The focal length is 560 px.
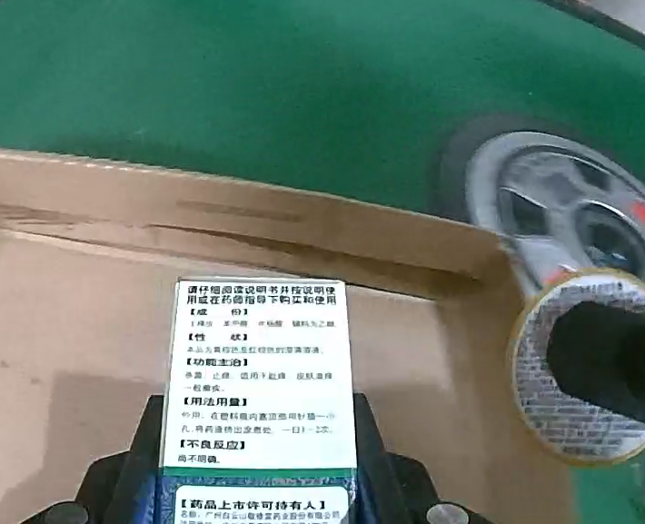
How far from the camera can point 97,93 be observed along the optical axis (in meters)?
0.25

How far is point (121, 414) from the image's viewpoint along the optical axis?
15.5cm

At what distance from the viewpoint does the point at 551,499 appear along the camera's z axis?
0.511ft

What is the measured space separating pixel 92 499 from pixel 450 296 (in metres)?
0.17

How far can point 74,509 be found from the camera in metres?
0.07

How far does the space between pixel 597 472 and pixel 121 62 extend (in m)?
0.30

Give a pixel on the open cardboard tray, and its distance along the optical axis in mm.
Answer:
(32, 365), 156 mm

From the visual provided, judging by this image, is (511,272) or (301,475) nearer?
(301,475)

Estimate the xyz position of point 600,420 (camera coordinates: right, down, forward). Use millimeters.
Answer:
(63, 34, 110)

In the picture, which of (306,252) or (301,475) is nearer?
(301,475)

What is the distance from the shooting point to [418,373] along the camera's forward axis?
19.4 cm

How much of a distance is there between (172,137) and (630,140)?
345mm

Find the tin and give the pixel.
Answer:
[550,383]

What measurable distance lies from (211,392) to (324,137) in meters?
0.19

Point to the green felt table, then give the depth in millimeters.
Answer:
(250, 38), 315 millimeters

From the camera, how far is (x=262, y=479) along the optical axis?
9.0 centimetres

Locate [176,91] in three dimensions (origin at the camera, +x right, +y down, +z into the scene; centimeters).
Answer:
(-7.1, -8.6, 26.4)

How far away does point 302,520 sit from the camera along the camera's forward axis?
87 millimetres

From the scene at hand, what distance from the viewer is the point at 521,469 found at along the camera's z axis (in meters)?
0.17

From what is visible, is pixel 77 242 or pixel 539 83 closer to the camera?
pixel 77 242
